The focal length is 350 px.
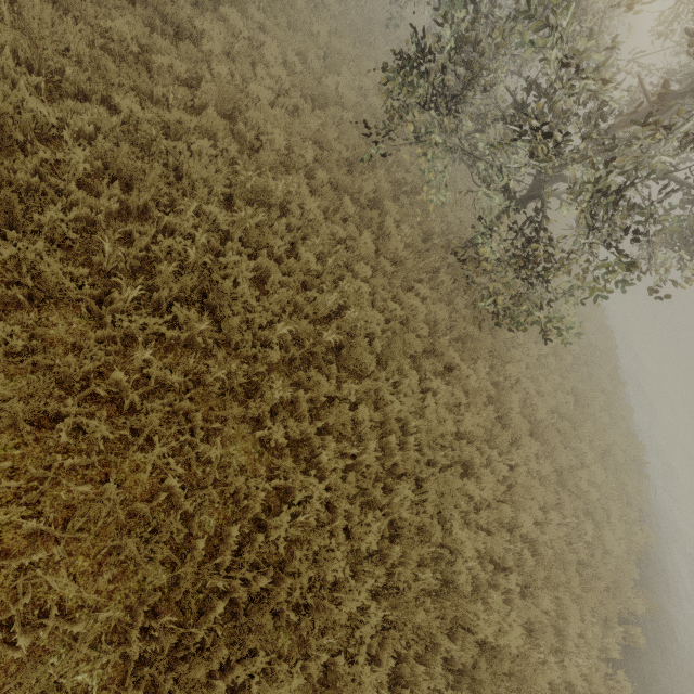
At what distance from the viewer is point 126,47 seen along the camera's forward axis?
6.22 m

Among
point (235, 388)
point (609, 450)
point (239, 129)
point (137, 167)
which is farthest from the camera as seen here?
point (609, 450)

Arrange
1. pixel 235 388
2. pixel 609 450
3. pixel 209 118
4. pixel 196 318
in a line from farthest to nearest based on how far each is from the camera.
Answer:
1. pixel 609 450
2. pixel 209 118
3. pixel 235 388
4. pixel 196 318

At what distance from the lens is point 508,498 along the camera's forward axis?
7.52m

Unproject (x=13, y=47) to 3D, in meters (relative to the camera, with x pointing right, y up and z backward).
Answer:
(-4.79, 4.31, -4.98)

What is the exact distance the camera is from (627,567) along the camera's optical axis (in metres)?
9.59

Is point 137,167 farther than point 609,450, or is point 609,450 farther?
point 609,450

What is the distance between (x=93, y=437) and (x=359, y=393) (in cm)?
409

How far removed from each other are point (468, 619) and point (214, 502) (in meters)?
4.45

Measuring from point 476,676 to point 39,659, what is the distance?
571 centimetres

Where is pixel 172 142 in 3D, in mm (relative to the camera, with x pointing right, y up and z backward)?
(-2976, 3495, -5934)

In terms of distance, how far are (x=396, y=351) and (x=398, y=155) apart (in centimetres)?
798

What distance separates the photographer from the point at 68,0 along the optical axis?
223 inches

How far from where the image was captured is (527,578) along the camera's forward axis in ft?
24.0

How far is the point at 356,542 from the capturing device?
17.0 ft

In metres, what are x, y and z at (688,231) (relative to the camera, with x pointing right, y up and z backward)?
(7.28, 2.46, -7.41)

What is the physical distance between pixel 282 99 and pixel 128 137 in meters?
4.78

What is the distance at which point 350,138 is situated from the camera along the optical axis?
968cm

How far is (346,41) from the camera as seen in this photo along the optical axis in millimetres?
12211

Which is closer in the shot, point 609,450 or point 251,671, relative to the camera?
point 251,671

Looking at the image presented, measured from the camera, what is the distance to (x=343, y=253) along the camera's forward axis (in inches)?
307

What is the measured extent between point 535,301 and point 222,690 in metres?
8.30

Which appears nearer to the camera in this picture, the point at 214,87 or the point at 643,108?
the point at 214,87
